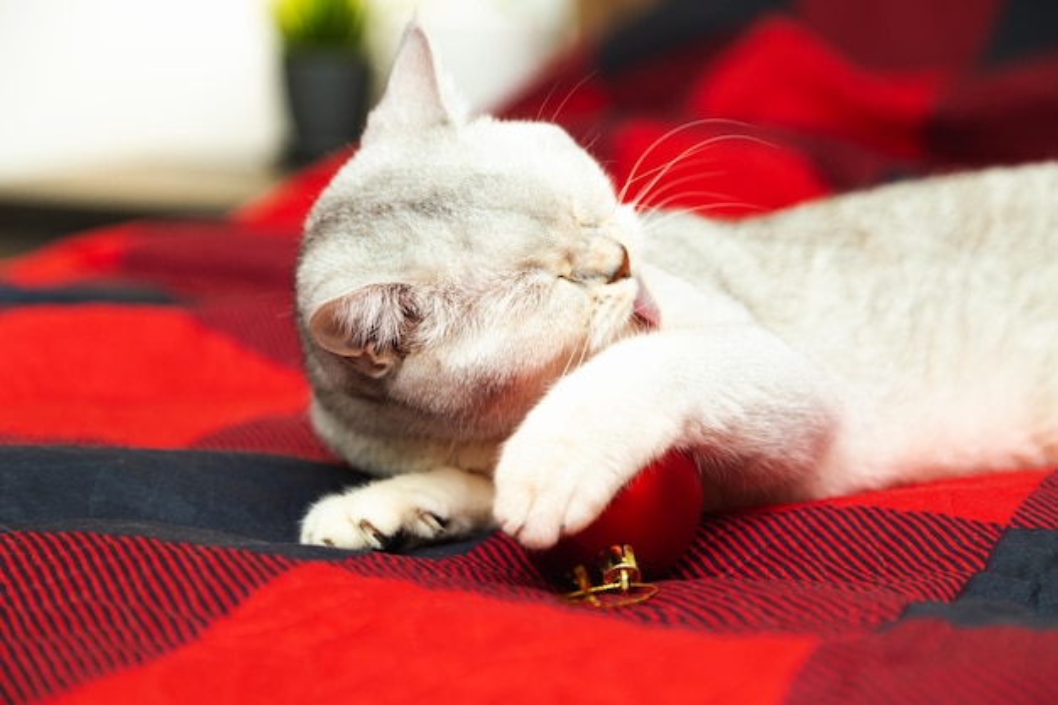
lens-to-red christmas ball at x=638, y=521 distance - 22 inches
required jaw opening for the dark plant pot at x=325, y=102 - 3 inches
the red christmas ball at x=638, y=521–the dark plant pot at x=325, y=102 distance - 42 inches
